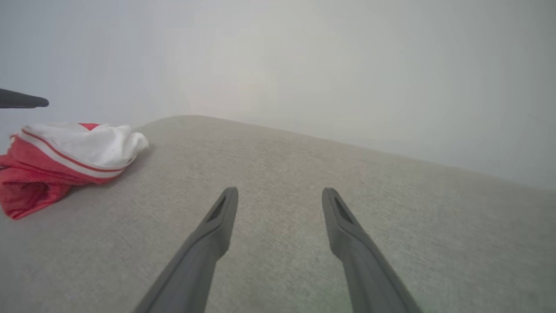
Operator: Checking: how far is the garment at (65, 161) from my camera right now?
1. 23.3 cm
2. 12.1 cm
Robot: 1
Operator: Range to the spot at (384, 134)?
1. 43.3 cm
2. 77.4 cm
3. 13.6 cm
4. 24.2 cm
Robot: 1
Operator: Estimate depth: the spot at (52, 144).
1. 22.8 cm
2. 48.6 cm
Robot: 1
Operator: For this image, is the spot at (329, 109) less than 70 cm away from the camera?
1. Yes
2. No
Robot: 1
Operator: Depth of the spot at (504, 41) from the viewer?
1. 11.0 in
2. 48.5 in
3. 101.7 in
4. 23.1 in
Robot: 1
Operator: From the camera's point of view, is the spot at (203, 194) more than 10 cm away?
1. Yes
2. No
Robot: 1
